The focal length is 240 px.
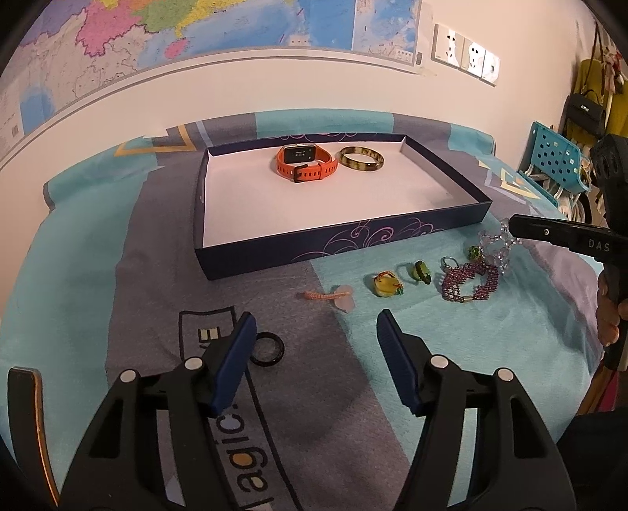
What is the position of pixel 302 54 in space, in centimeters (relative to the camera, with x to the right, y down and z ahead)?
(-2.1, -31.0, 28.2)

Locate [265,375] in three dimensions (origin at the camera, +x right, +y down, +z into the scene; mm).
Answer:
(-29, 69, 122)

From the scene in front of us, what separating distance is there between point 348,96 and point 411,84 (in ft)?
0.465

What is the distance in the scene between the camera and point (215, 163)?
10.59 inches

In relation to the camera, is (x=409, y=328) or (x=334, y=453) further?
(x=409, y=328)

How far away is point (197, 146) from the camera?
31.8 cm

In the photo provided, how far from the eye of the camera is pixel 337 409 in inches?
4.37

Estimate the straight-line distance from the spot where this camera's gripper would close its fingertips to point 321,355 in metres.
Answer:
0.026

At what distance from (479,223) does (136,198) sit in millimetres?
415

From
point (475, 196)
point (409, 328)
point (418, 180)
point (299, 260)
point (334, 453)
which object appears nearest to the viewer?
point (334, 453)

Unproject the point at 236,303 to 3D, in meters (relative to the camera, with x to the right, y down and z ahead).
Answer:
(-0.054, 0.034, 0.154)

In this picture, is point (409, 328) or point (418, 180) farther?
point (418, 180)

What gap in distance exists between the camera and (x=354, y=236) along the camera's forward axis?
0.180 meters

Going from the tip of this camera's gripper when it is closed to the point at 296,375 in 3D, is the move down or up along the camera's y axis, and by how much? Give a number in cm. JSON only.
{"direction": "down", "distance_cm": 3.4}

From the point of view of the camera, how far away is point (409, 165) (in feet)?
1.050

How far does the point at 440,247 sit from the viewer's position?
20.4cm

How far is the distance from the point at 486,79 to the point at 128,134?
2.520 ft

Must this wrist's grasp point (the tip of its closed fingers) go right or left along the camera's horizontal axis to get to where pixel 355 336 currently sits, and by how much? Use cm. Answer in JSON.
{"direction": "right", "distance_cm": 2.5}

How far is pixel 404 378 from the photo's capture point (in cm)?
7.6

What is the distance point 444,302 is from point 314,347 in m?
0.105

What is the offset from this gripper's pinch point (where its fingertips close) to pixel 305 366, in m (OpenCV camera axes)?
(-0.006, 0.030, -0.002)

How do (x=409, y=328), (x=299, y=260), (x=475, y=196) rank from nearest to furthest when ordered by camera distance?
(x=409, y=328) → (x=299, y=260) → (x=475, y=196)

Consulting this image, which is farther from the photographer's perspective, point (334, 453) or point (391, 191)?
point (391, 191)

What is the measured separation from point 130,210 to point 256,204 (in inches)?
6.14

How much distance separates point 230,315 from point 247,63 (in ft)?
1.149

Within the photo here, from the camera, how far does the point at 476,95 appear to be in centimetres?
39.9

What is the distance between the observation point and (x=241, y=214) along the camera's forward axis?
214 mm
